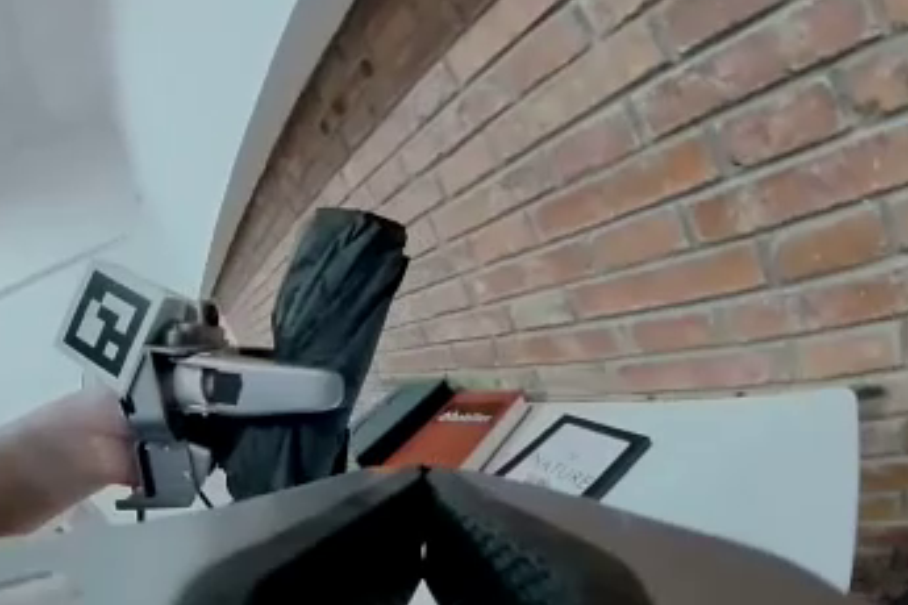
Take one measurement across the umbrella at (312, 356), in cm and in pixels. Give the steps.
Actual size ≈ 6.3 cm
Opposite edges: (274, 344), (367, 374)
Size in pixels = sqrt((367 - 274)^2 + (374 - 344)^2) = 98 px
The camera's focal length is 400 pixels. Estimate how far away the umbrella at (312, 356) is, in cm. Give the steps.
Distance from the camera = focal length * actual size / size in pixels = 400 * 6.3 / 98 = 25.7 cm
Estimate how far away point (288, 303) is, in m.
0.250
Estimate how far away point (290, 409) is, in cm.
21.7
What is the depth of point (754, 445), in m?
0.313
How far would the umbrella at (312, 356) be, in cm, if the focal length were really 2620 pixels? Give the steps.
Distance from the camera = focal length * actual size / size in pixels = 2620 * 6.3 / 98 = 168.4 cm
